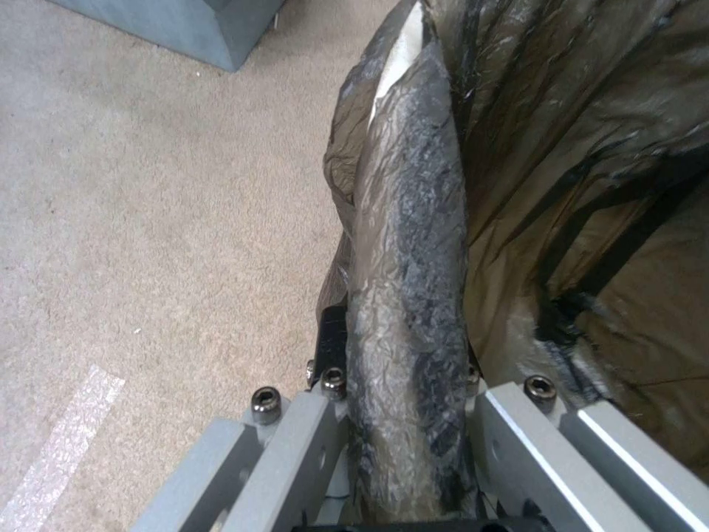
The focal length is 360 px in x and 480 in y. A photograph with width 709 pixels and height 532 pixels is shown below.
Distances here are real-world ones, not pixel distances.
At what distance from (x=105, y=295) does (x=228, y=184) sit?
18.2cm

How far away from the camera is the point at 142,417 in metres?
0.379

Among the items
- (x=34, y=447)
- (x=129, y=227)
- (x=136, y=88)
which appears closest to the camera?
(x=34, y=447)

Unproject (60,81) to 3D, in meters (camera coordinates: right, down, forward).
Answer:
(-0.489, -0.235, 0.594)

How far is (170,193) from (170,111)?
12.0 cm

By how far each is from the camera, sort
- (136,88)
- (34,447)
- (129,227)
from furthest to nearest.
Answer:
1. (136,88)
2. (129,227)
3. (34,447)

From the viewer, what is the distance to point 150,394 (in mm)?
387

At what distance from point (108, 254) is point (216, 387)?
219 mm

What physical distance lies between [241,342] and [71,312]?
0.747 feet

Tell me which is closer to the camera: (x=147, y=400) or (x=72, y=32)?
(x=147, y=400)

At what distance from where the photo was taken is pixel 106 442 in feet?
1.222

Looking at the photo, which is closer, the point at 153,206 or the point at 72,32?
the point at 153,206

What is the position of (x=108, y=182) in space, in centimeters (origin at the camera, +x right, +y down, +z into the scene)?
(-34.7, -9.3, 50.6)

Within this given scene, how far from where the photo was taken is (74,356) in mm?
414

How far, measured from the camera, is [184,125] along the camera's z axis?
1.726ft

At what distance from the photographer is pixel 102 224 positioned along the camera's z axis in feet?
1.576

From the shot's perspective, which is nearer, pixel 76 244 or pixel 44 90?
pixel 76 244

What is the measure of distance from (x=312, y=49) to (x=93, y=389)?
17.71 inches

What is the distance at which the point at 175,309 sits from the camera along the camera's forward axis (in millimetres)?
423

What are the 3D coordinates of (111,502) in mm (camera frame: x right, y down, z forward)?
(-237, 172, 348)

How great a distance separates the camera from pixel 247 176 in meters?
0.480

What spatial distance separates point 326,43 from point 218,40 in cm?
15.8

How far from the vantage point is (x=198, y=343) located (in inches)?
15.88
